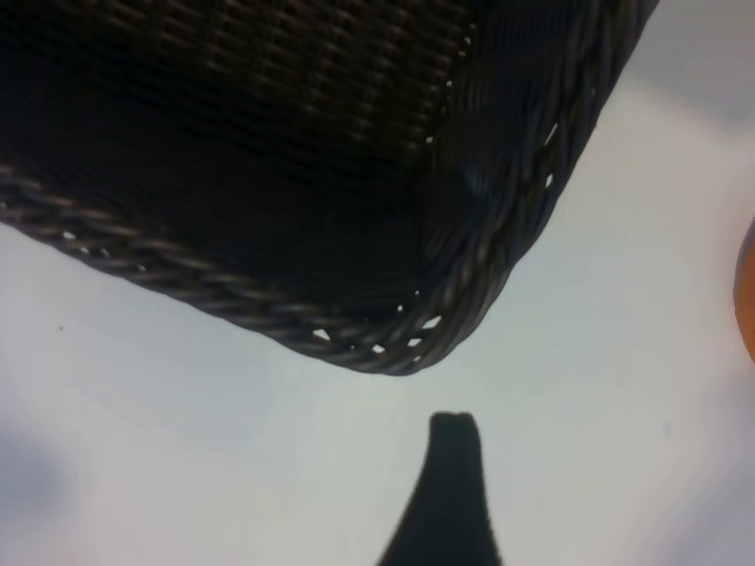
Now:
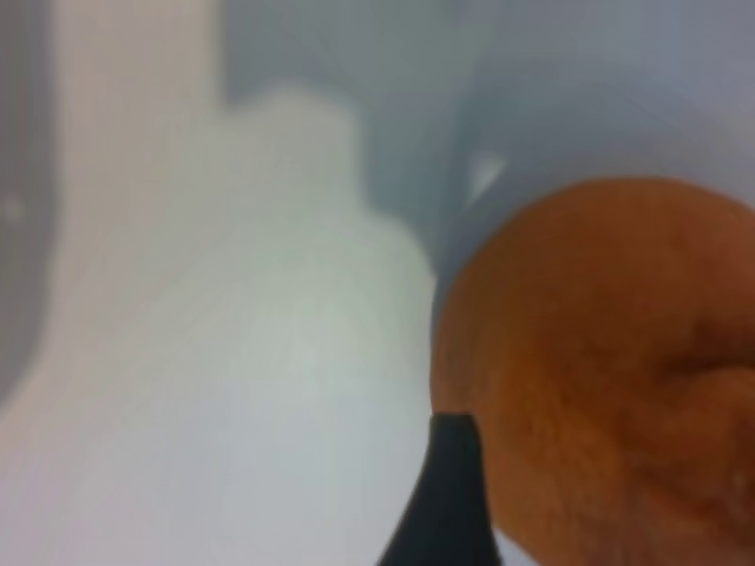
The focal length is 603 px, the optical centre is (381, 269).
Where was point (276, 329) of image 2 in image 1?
[576, 254]
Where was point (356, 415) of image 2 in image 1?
[607, 329]
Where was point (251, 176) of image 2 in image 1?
[600, 153]
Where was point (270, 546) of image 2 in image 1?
[512, 401]
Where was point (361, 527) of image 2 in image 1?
[579, 411]
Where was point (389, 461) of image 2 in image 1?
[617, 370]
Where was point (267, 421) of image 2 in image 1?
[545, 313]
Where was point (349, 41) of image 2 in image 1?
[692, 93]
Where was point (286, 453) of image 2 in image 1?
[549, 339]
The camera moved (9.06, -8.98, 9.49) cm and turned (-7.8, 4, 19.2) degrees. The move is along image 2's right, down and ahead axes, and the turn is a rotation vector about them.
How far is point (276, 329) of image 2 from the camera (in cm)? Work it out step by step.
Same point in image 1: (576, 254)
Lens distortion: small
Corrected for the turn = (576, 254) rotated by (7.8, -4, -19.2) degrees = (505, 117)
Shift in x = 505 - 276 = 229 px
Pixels from centre = 505 - 381 = 124 px
Depth = (focal length * move right - pixels from centre * move ahead) / shift = (603 * 9.06 - 124 * 9.49) / 229 = (5463.18 - 1176.76) / 229 = 4286.42 / 229 = 18.7 cm
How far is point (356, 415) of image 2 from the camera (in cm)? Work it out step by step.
Same point in image 1: (607, 329)
Lens distortion: small
Corrected for the turn = (607, 329) rotated by (7.8, -4, -19.2) degrees = (555, 179)
Shift in y = 179 - 415 = -236 px
Pixels from centre = 179 - 269 = -90 px
Depth = (focal length * move down - pixels from centre * move ahead) / shift = (603 * (-8.98) - (-90) * 9.49) / (-236) = (-5414.94 - (-854.1)) / (-236) = -4560.84 / (-236) = 19.3 cm
